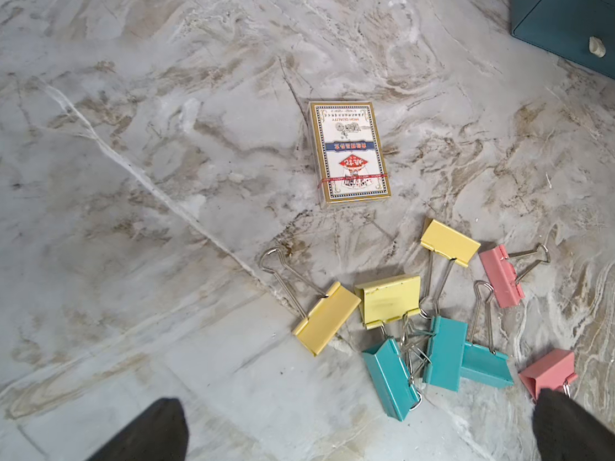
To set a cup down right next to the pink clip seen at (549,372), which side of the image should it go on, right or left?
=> right
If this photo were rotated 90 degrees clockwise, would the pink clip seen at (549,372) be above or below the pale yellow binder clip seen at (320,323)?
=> below
